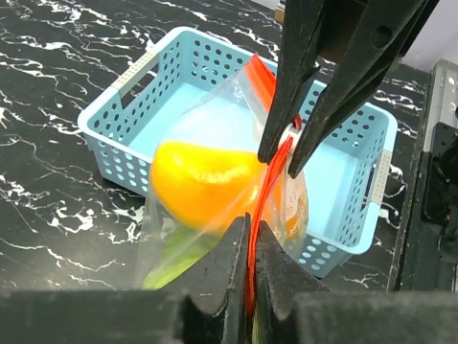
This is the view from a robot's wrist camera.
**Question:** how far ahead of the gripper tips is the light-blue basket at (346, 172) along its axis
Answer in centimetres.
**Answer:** around 24.1 cm

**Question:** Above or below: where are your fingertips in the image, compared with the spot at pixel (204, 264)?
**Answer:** above

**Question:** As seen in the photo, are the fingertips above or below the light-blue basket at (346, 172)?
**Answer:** below

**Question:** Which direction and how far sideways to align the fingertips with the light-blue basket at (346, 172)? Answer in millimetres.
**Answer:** right 117 mm

